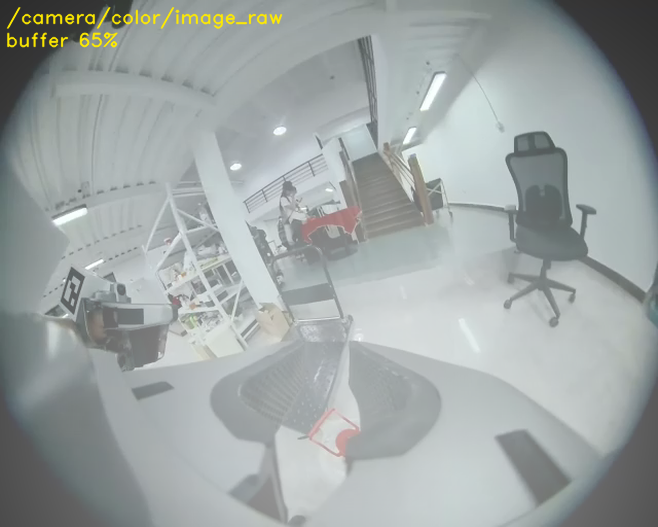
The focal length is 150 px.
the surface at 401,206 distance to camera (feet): 10.4
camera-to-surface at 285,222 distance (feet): 9.2
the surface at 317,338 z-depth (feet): 3.7
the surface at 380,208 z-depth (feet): 11.5
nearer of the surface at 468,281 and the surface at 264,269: surface at 468,281
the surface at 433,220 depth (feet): 8.3
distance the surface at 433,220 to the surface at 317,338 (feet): 9.5
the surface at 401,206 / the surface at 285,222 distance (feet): 8.3
